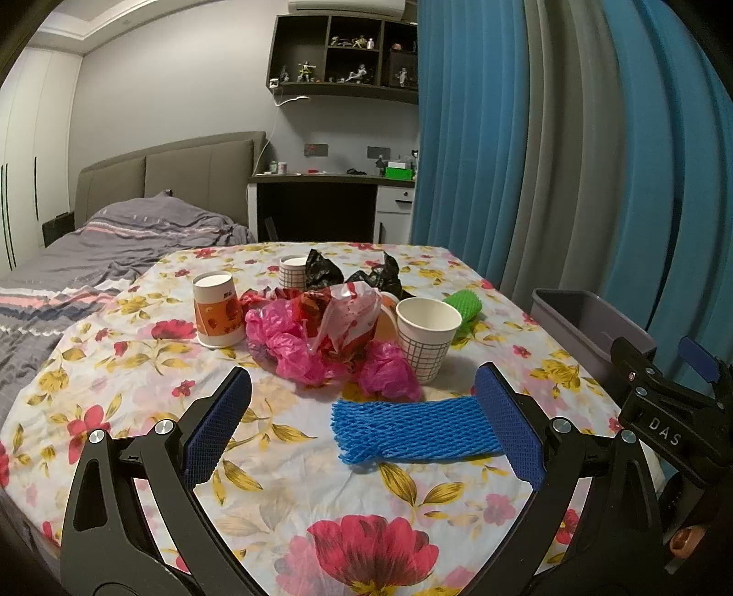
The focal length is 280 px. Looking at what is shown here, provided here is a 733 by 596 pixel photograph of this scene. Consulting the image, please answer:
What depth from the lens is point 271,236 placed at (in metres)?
1.656

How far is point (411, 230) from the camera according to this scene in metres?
1.524

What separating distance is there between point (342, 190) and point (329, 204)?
12.6 cm

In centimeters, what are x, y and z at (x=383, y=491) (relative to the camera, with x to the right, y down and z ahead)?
(1.4, 15.0, 17.2)

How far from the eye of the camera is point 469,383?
0.291m

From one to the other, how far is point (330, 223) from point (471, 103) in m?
1.088

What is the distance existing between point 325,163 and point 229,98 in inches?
36.29

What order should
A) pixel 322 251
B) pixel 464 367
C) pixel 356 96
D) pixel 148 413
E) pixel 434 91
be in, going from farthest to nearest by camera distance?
1. pixel 356 96
2. pixel 434 91
3. pixel 322 251
4. pixel 464 367
5. pixel 148 413

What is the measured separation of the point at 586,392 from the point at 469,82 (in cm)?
107.5

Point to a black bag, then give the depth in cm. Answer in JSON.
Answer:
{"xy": [325, 271], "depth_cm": 34.9}

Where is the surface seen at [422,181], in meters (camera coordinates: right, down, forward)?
(0.300, -0.575, 1.338)

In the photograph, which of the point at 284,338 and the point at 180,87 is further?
the point at 180,87

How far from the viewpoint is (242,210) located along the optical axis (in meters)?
1.553

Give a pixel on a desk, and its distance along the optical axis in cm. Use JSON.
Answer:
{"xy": [321, 206], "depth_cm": 163.0}

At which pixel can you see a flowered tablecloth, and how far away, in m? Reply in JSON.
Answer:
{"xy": [284, 477], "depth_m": 0.175}

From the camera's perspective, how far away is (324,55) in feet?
4.145

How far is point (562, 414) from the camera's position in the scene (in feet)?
0.771

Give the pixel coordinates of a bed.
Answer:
(92,257)

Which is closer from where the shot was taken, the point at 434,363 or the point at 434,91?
the point at 434,363

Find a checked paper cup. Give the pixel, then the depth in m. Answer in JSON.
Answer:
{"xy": [429, 337], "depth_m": 0.256}

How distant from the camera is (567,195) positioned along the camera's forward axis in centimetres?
50.0

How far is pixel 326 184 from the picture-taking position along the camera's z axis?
60.81 inches

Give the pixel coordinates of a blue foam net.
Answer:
(412,429)
